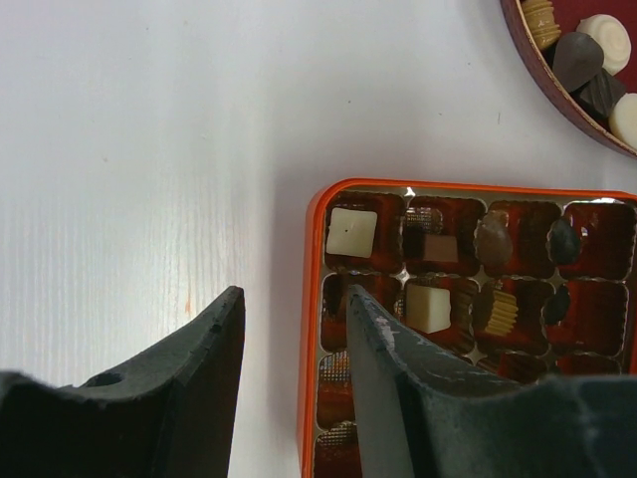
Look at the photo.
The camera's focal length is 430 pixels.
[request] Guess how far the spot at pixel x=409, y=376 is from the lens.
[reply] about 2.9 inches
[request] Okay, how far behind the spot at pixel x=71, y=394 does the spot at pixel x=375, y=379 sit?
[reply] about 2.0 inches
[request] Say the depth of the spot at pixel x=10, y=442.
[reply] about 1.2 inches
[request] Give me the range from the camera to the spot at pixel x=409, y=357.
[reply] about 3.4 inches
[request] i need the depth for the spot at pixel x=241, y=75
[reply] about 10.1 inches
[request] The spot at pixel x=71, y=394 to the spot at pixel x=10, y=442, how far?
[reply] about 0.3 inches
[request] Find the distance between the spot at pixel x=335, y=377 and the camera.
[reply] about 9.8 inches
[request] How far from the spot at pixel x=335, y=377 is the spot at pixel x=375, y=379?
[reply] about 6.5 inches
